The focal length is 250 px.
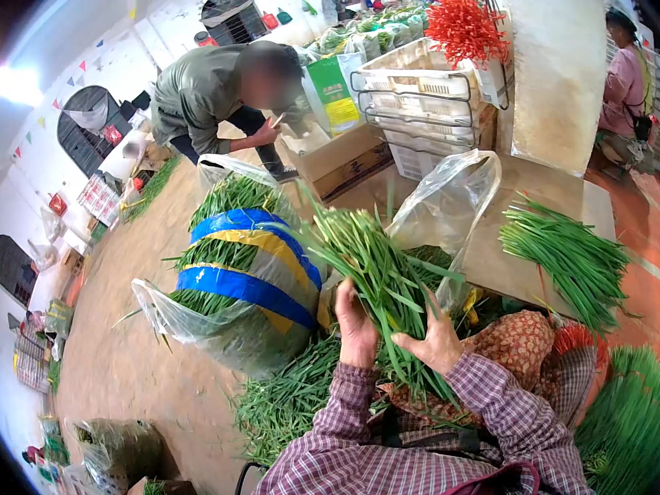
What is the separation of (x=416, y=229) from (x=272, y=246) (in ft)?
1.32

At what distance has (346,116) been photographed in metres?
1.18

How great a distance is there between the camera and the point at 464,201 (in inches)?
24.85

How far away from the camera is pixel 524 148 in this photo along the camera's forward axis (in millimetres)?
565

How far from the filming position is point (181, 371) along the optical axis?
1069mm

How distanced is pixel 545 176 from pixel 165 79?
1.55 m

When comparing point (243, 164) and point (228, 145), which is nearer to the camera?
point (243, 164)

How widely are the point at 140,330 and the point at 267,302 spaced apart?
1563 mm

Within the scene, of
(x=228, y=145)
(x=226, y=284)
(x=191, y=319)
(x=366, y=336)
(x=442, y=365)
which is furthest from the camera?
(x=228, y=145)

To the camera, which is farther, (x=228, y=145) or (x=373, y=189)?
(x=373, y=189)

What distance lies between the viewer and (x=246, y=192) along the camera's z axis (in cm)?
63.4

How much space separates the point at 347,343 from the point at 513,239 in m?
0.40

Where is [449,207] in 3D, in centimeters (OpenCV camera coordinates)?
(31.7, -10.7, 62.1)

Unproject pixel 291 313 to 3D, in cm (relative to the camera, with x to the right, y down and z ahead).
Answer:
(-11.1, 18.7, 70.1)

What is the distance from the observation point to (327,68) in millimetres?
1059

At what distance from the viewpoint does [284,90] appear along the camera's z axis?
2.846 feet

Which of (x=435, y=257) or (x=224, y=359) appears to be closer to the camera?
(x=224, y=359)

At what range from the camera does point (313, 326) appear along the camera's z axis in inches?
31.59

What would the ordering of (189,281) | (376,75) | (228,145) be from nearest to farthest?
1. (189,281)
2. (376,75)
3. (228,145)

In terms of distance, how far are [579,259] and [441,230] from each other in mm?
403

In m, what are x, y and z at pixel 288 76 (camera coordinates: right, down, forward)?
(-0.164, -0.649, 0.801)

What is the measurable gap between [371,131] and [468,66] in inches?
22.97

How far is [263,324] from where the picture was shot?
0.59m
